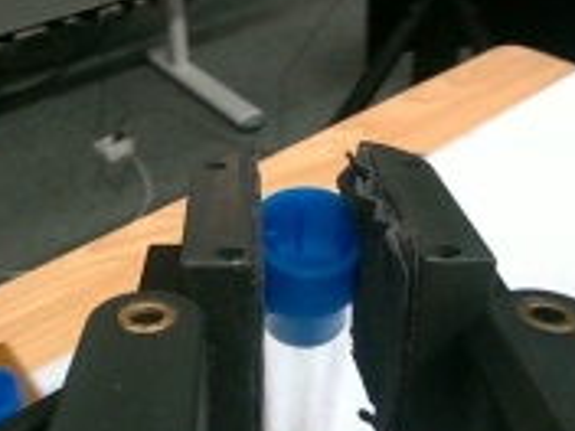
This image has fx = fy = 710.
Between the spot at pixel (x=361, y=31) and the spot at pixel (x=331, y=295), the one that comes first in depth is the spot at pixel (x=331, y=295).
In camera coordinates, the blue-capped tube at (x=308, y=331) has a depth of 10.0 cm.
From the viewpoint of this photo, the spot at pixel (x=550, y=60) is 68.9 cm away.
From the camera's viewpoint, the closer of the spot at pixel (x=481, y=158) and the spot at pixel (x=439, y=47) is the spot at pixel (x=481, y=158).
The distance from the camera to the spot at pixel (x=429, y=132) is 59.2 cm.
